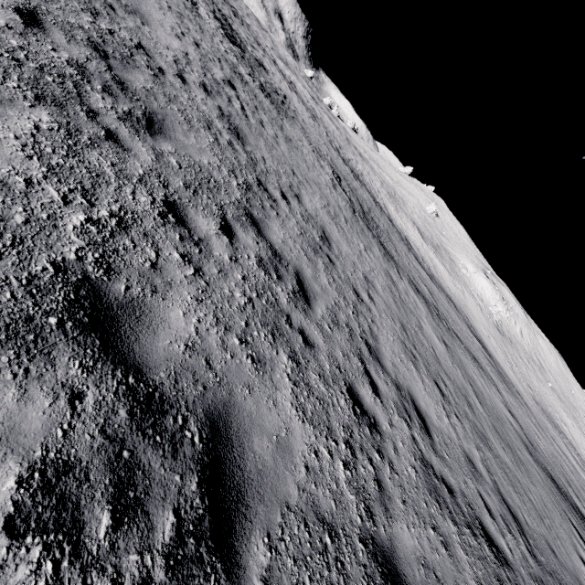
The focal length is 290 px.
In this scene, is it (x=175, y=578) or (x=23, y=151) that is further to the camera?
(x=23, y=151)

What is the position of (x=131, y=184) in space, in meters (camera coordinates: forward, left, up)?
(3.85, 2.13, 1.43)

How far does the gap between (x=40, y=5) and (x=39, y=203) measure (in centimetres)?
470

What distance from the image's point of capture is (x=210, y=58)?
11930 mm

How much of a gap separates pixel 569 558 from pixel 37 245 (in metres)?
15.6

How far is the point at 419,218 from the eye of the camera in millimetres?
58156

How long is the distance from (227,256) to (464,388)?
12060 millimetres

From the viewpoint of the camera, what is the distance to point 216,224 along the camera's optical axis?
16.1ft

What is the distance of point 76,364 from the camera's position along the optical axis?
6.99 feet

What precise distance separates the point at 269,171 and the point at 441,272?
38696 mm

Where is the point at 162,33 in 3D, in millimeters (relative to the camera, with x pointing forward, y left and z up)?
(8953, 3987, 7932)

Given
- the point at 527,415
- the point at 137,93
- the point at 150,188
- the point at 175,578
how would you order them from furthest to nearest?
the point at 527,415 → the point at 137,93 → the point at 150,188 → the point at 175,578

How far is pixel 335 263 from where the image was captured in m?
8.66

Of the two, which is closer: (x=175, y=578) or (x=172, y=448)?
(x=175, y=578)

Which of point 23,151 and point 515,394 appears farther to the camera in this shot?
point 515,394

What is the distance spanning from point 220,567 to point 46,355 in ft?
6.27

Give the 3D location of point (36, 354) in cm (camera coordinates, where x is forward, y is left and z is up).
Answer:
(198, 174, -42)

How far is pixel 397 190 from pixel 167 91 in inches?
2548

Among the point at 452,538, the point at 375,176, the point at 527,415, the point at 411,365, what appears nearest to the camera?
the point at 452,538

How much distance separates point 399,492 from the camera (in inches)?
171

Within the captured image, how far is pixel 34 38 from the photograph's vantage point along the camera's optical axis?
412 centimetres

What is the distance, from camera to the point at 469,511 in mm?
5750

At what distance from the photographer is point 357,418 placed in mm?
4680
